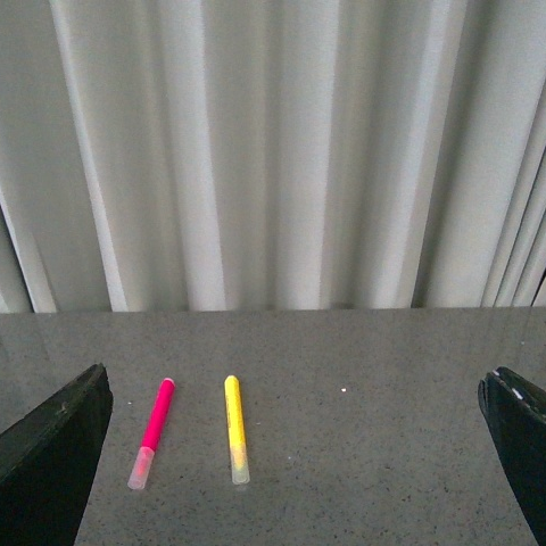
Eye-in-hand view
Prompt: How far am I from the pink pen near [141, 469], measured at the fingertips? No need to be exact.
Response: 14 in

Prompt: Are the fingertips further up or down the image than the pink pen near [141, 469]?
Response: up

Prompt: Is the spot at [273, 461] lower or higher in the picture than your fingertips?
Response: lower

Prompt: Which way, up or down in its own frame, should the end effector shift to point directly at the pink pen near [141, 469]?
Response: down

